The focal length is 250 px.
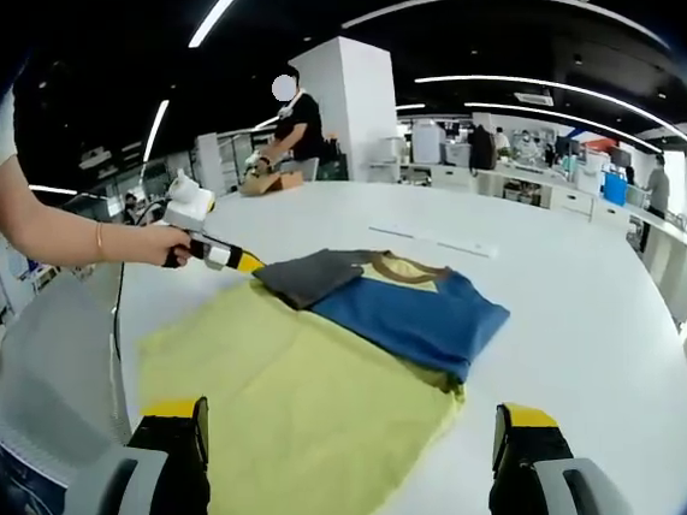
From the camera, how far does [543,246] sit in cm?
44.7

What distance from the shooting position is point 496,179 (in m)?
3.70

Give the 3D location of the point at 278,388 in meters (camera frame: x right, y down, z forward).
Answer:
(-0.062, 0.121, 0.210)

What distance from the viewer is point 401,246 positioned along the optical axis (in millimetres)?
490

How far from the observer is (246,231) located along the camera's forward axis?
0.71m

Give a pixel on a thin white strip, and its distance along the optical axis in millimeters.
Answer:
[433, 240], 506 millimeters

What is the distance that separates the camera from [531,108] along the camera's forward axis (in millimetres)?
3971

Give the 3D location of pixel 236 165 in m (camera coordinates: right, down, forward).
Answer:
(-2.401, -2.131, 5.152)

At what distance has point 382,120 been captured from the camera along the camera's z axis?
2.87 meters

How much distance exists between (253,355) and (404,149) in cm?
267.4

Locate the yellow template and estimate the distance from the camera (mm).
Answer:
(301, 394), 203 mm

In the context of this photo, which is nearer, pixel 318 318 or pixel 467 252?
pixel 318 318

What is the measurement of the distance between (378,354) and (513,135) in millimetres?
6328

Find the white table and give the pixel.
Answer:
(578, 321)

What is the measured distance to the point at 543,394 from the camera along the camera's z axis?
156mm

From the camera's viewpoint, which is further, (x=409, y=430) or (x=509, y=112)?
(x=509, y=112)

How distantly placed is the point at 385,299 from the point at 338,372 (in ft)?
0.41

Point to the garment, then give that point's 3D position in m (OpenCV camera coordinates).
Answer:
(391,297), at (0.062, 0.052, 0.322)

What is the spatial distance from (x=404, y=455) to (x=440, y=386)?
74 mm

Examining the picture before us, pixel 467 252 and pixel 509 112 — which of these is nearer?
pixel 467 252

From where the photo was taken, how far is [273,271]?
1.361 feet
